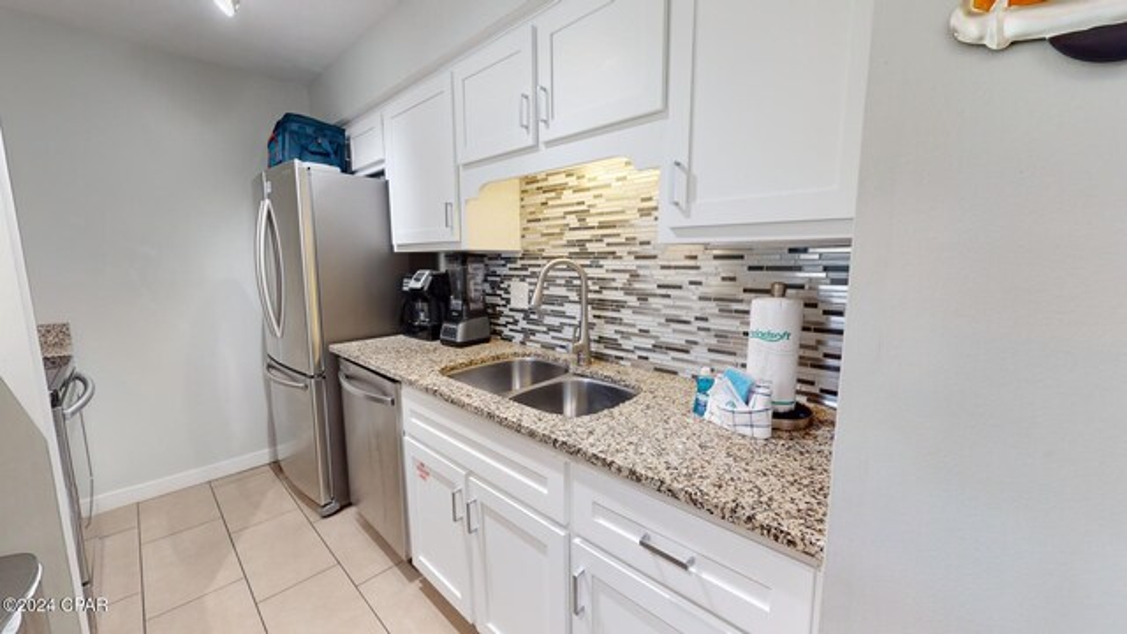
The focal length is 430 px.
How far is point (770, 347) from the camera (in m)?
1.01
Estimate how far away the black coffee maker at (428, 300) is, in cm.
210.0
